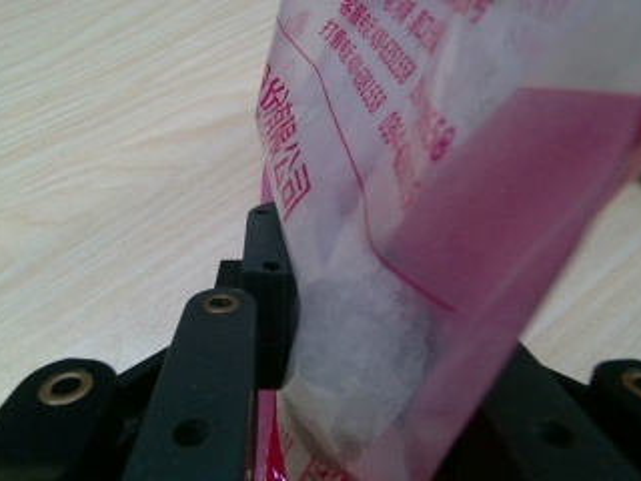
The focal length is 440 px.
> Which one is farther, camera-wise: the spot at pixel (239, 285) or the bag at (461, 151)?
I'd go with the spot at pixel (239, 285).
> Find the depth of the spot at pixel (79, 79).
Roughly 20.3 centimetres from the viewpoint.
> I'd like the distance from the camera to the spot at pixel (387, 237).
Close to 6.5 centimetres.
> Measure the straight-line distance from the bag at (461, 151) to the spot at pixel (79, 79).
21.2 centimetres or so.
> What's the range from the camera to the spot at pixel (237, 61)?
The depth is 21.2 centimetres.
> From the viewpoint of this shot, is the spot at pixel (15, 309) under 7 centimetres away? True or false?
false
